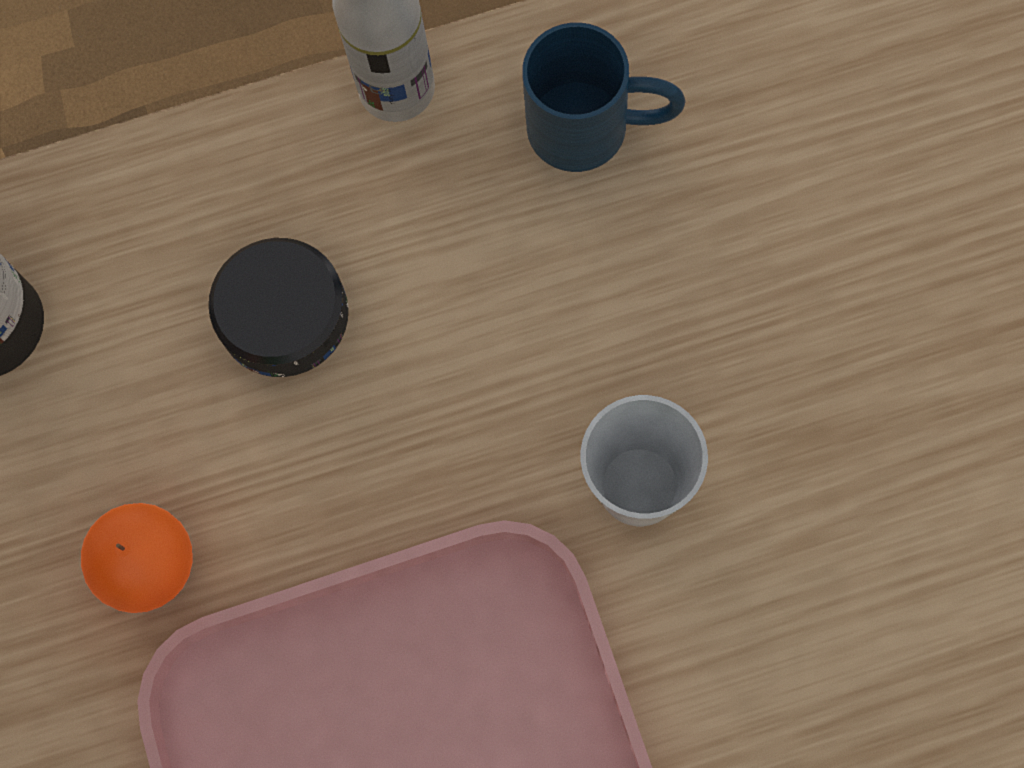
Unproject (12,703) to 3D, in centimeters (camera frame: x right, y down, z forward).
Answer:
(-30.4, 19.4, 95.3)

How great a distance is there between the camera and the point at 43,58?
1879mm

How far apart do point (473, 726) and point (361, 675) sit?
0.244 feet

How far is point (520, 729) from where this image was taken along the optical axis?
0.93 meters

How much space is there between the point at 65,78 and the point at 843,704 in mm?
1313

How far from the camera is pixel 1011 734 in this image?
92.1 centimetres

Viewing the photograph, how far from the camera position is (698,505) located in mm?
968

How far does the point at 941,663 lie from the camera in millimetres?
935

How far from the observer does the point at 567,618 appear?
94.9 cm

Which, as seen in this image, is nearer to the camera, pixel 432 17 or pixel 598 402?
pixel 598 402

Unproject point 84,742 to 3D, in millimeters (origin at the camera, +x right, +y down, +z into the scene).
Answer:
(-258, 216, 944)

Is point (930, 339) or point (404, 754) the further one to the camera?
point (930, 339)

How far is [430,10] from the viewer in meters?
1.87

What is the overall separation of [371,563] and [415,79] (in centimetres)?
31.2

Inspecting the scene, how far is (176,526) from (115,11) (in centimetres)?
113.1

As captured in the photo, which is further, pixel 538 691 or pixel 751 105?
pixel 751 105

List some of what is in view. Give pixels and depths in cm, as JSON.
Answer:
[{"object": "cup", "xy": [643, 458], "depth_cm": 97.4}, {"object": "mug", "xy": [584, 85], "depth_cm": 104.8}]

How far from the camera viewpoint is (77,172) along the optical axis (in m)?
1.05
